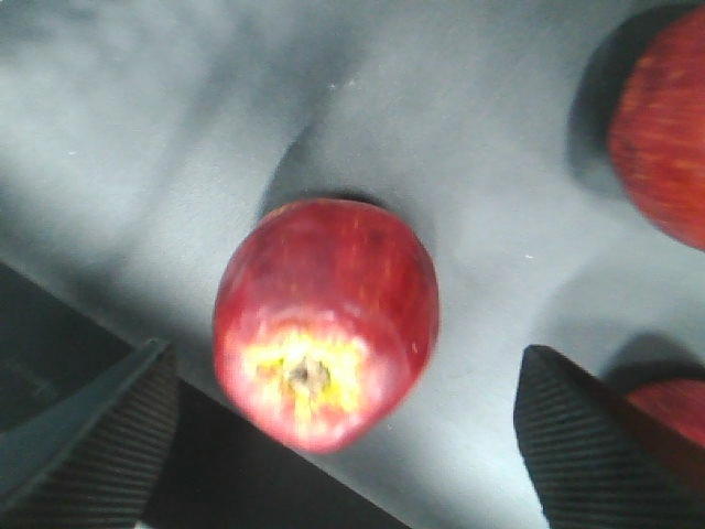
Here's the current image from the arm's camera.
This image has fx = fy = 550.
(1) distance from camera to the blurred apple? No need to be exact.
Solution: approx. 6 inches
